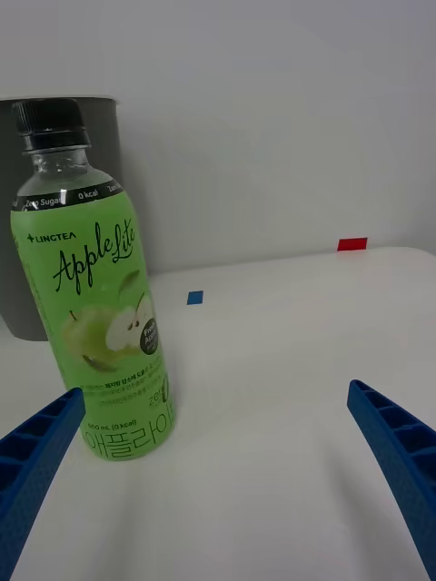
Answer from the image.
Seen from the camera, the bottle lies at a depth of 17cm.
The maximum extent of the bottle is roughly 20cm.
To grasp the bottle, the gripper must open about 6cm.
The picture puts the gray bin at a depth of 36cm.
The Euclidean distance from the bottle @ column 79, row 245 to the gray bin @ column 17, row 305 measures 24cm.
